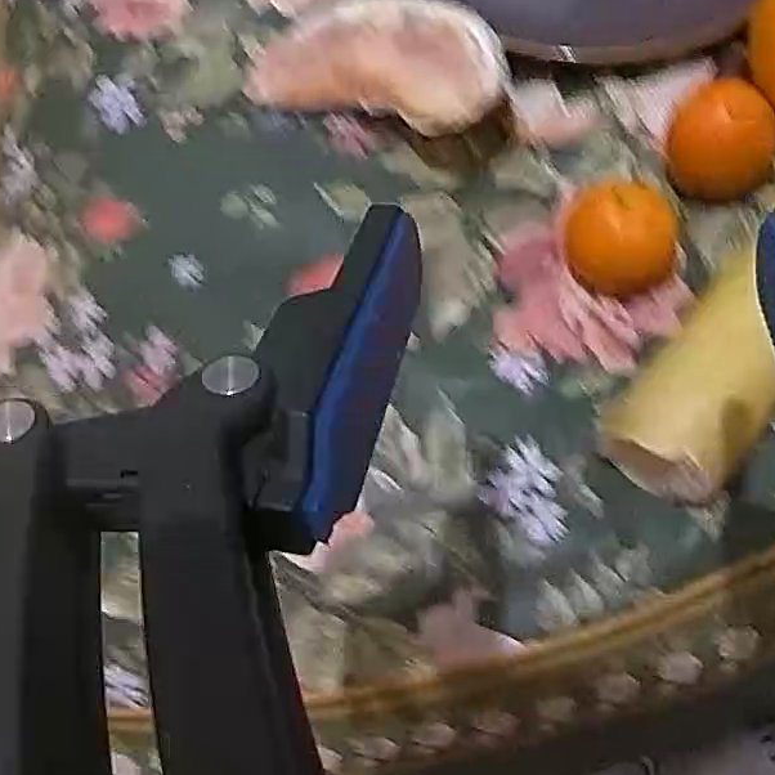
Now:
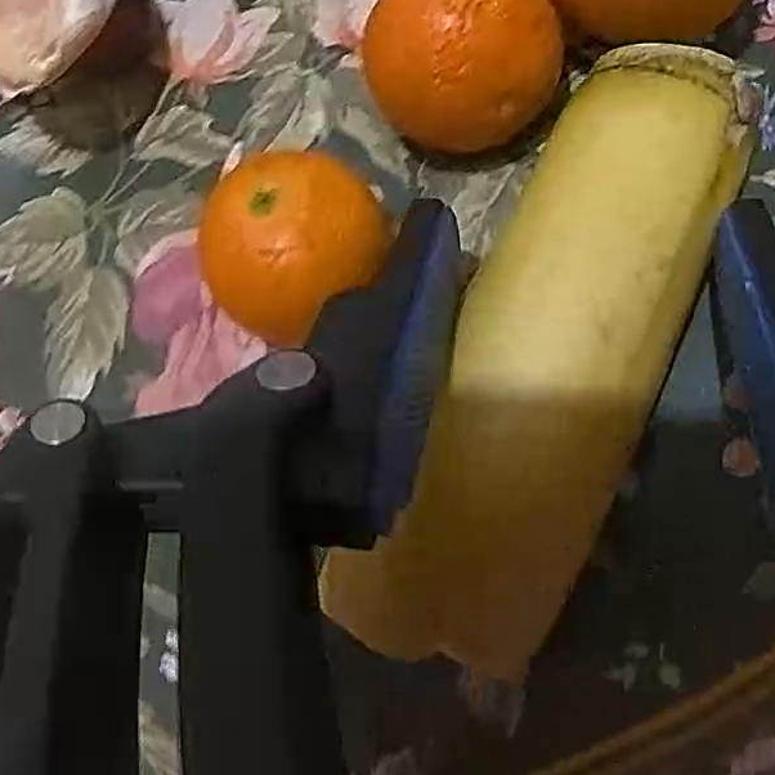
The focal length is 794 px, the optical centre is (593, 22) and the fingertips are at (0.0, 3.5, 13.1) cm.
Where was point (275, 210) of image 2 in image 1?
[632, 216]
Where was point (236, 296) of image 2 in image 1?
[604, 264]
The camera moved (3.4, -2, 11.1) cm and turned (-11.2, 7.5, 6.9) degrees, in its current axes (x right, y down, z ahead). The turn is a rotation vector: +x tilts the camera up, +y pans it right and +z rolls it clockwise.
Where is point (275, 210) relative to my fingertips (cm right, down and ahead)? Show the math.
Same point in image 1: (632, 216)
Lens distortion: too large to triangulate
Depth: about 11.5 cm
Right of the camera: about -5.0 cm
Down from the camera: about 2.9 cm
Offset = (right, down, depth) - fingertips = (-5.0, 2.9, 11.5) - (0.0, 3.5, 13.1) = (-5.0, -0.6, -1.6) cm
If I closed now, would that point be between the fingertips? maybe
